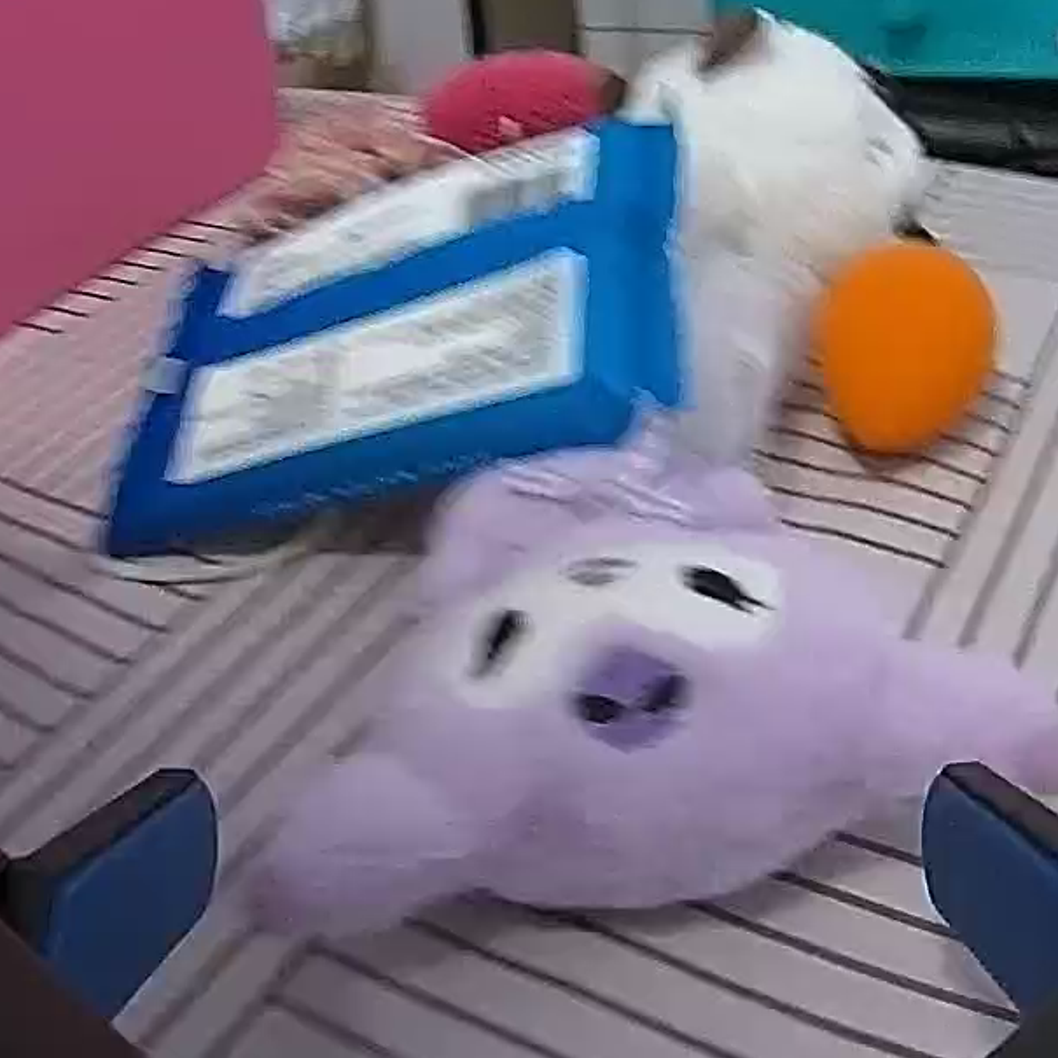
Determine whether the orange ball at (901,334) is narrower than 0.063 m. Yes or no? Yes
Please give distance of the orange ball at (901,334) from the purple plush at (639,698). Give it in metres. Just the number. 0.125
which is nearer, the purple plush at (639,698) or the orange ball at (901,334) purple plush
